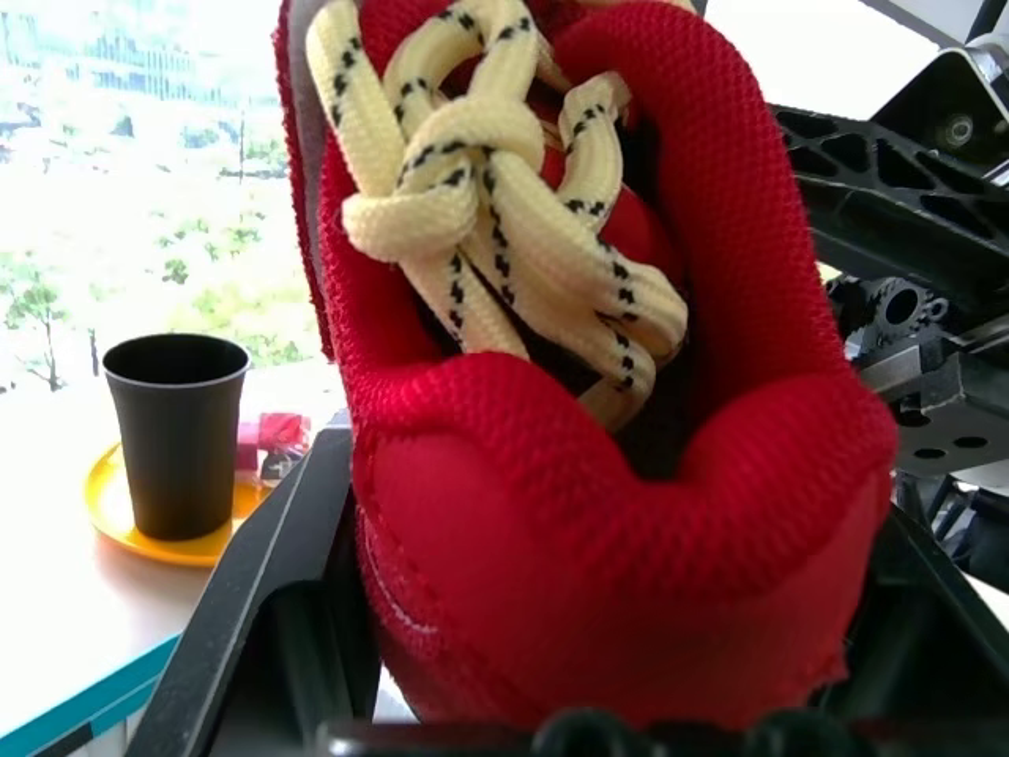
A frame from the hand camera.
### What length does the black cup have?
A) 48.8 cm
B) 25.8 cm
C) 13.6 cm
C

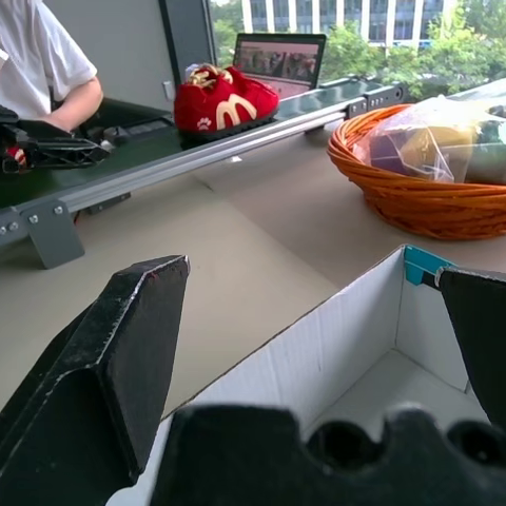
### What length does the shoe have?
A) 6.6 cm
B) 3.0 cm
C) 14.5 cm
C

